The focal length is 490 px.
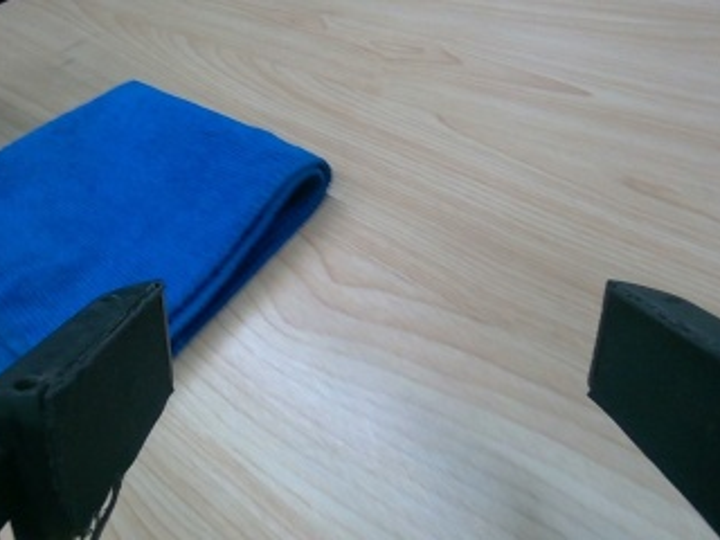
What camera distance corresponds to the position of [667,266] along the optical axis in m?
0.180

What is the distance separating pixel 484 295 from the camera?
0.180 m

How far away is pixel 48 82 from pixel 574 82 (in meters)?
0.331

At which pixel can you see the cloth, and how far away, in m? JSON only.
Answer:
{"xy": [104, 212], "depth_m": 0.208}

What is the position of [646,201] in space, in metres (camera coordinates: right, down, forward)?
(0.115, -0.028, 0.200)

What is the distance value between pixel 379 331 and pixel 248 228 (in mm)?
63

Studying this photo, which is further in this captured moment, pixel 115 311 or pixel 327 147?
pixel 327 147

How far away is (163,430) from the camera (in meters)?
0.160

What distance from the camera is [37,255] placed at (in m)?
0.192

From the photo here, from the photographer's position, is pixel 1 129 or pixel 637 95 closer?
pixel 637 95

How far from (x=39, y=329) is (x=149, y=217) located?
0.061m

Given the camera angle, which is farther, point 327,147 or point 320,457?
point 327,147

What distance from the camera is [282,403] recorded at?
0.532 ft

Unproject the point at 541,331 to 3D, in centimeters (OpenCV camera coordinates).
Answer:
(6.2, 2.1, 16.9)

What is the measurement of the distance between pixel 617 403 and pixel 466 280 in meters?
0.097

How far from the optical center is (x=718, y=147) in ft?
0.704

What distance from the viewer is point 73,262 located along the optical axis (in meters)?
0.191

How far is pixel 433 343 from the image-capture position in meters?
0.170
